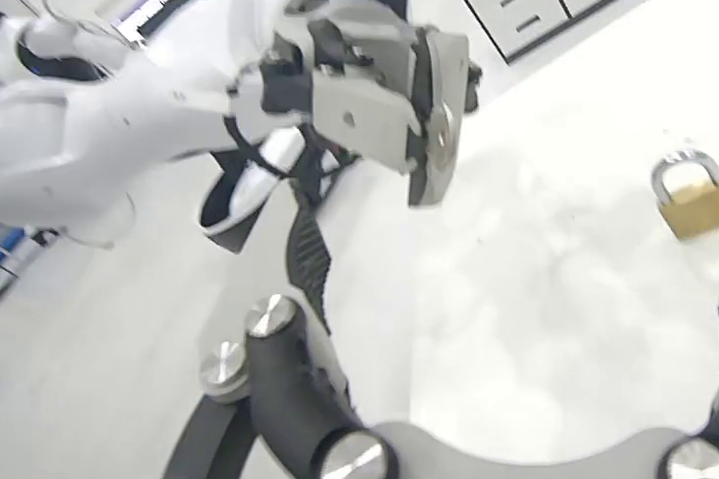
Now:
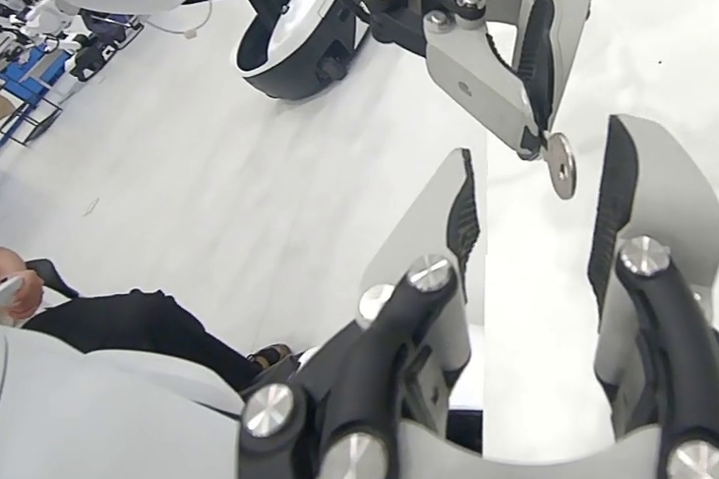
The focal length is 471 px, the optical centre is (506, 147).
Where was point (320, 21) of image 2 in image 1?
[285, 173]
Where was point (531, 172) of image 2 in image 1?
[457, 341]
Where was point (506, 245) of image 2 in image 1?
[430, 429]
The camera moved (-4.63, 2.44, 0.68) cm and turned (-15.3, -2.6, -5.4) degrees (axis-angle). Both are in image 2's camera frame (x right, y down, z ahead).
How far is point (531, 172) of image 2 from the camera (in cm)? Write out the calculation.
In image 1: (457, 341)
Lens distortion: small
Corrected for the turn = (457, 341) rotated by (15.3, 2.6, 5.4) degrees = (470, 201)
Parallax in x = 470 − 531 = -61 px
Pixels from centre = 470 − 506 = -36 px
Depth = (focal length × move right − pixels from centre × move ahead) ÷ parallax = (471 × (-4.63) − (-36) × 0.68) ÷ (-61) = (-2180.73 − (-24.48)) ÷ (-61) = -2156.25 ÷ (-61) = 35.3 cm
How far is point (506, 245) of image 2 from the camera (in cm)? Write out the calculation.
In image 1: (430, 429)
Lens distortion: too large to triangulate
Depth by eye ≈ 31.8 cm
